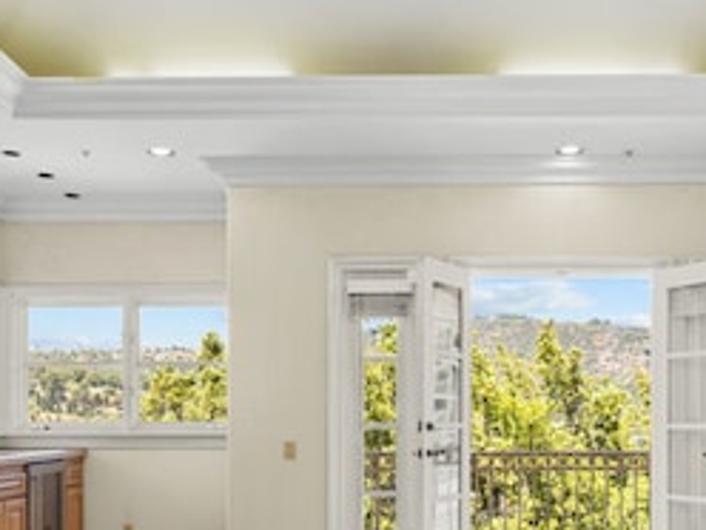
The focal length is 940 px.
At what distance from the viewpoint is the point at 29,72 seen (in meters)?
5.82

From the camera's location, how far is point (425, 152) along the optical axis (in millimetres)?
6153

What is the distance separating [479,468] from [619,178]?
3.25m

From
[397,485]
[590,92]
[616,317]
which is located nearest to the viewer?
[590,92]

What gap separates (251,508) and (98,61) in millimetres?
2966

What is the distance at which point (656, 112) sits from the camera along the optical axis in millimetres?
5334

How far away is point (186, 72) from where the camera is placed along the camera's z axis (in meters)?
5.77

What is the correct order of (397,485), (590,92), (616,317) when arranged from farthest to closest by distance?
(616,317) > (397,485) > (590,92)

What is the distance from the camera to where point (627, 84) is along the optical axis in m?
5.29

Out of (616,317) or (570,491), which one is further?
(616,317)

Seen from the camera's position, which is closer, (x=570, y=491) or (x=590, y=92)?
(x=590, y=92)

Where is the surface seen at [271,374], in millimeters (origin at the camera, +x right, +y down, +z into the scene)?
(-540, 748, 6335)

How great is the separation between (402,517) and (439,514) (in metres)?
0.33

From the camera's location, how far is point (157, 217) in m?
7.65

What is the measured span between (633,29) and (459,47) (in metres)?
0.98

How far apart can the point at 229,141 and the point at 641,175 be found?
8.95 ft

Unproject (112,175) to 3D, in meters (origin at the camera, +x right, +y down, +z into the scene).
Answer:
(-1.69, -0.61, 6.83)

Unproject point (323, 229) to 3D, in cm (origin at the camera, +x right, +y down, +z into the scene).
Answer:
(-19, -23, 642)

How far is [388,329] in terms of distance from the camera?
640 cm

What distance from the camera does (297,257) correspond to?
6.42m

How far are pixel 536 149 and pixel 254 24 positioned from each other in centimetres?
192

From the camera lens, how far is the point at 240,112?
5407 millimetres

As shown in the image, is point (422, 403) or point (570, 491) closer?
point (422, 403)
